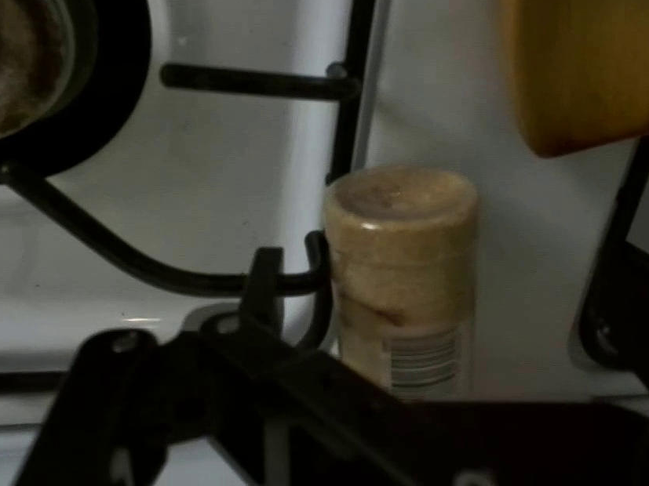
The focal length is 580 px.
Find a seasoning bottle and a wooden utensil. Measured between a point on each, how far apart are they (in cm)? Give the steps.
Seasoning bottle: pixel (398, 208), depth ≈ 15.6 cm
Wooden utensil: pixel (610, 48), depth ≈ 17.1 cm
Offset in the image plane ≈ 8.0 cm
Depth offset = 17.1 − 15.6 = 1.5 cm
Total distance = √(offset in the image plane² + depth offset²) = √(8.0² + 1.5²) = 8.1 cm
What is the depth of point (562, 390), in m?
0.246
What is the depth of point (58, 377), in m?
0.195
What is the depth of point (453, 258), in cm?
15.2
